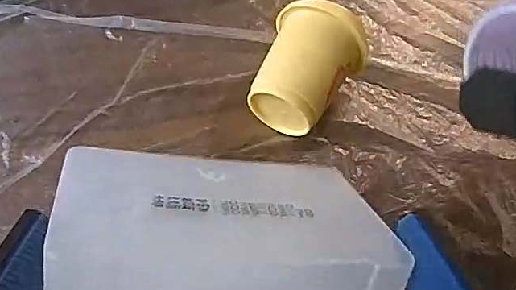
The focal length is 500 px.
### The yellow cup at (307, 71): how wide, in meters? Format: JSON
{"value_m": 0.027}

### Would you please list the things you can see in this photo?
There is a yellow cup lying on its side, a frosted white box with dark printing, blue gripper jaws, a brown surface under a clear sheet, and a partly visible pale purple and black object.

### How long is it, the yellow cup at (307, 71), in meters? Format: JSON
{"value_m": 0.048}

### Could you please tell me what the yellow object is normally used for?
Holding drinks

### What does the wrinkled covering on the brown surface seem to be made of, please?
It seems to be made of thin, clear plastic.

